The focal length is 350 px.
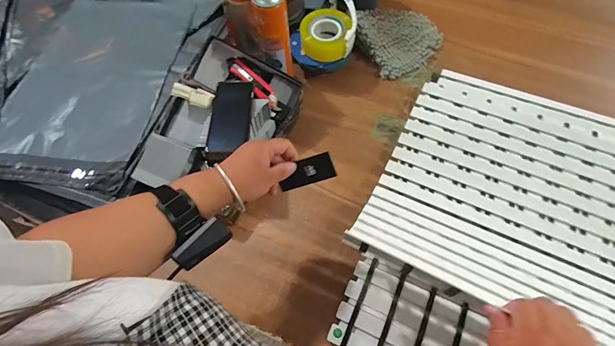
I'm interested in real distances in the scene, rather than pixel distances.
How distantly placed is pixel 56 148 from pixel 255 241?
56.3 cm

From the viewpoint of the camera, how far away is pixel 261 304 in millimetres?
623

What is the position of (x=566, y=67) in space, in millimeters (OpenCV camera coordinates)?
(657, -269, 881)

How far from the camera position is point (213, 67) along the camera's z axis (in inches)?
30.37

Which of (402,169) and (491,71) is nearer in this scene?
(402,169)

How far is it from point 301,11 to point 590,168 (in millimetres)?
722

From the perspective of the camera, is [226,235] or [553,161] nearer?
[226,235]

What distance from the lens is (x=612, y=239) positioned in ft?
2.07

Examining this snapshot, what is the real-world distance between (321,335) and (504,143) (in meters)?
0.54

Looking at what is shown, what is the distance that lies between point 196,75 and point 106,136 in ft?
0.99

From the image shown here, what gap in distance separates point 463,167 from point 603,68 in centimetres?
50.0

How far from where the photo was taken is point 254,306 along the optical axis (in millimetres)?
621

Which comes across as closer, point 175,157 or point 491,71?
point 175,157

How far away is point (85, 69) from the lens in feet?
3.03

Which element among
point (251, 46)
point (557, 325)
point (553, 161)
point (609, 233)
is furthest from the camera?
point (251, 46)

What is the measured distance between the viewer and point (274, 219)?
0.70 metres

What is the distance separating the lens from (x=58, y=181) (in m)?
0.73

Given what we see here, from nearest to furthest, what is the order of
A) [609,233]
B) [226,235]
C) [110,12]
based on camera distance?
[226,235], [609,233], [110,12]

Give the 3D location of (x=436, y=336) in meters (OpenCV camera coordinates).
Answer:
(0.210, 0.266, 0.567)

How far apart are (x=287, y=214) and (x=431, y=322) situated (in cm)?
32.2

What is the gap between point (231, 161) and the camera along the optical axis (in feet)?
1.57

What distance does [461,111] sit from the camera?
30.61 inches

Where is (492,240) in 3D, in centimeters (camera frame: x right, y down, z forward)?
(33.7, 12.2, 63.2)
